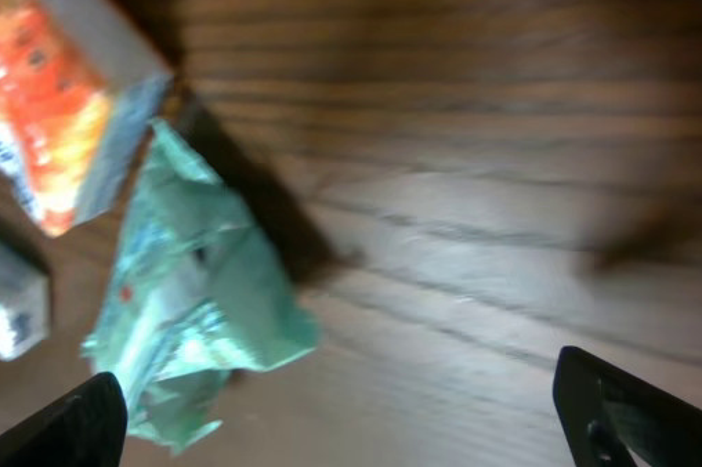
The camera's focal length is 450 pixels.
The distance separating the mint-green packet near (201,318) from the fingertips is 44mm.
